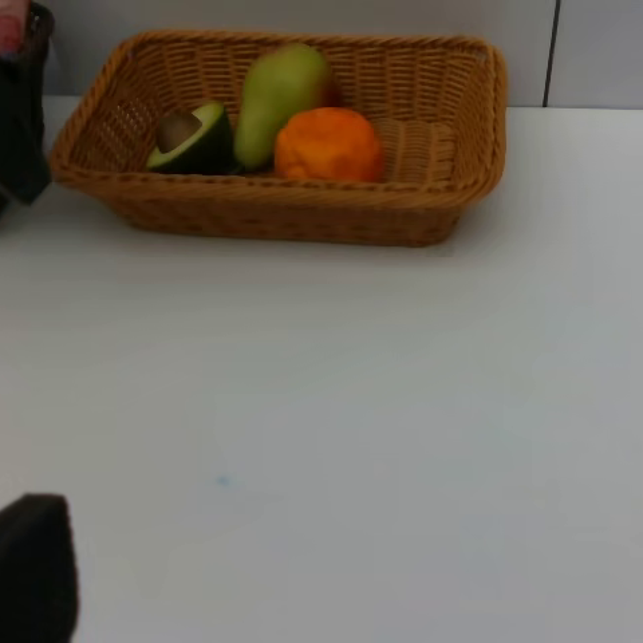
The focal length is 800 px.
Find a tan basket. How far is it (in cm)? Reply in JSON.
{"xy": [432, 94], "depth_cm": 63.0}
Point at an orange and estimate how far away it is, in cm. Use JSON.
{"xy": [334, 144], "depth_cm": 53.2}
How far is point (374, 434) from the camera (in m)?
0.45
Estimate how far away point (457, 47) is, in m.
0.61
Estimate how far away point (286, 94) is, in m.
0.57
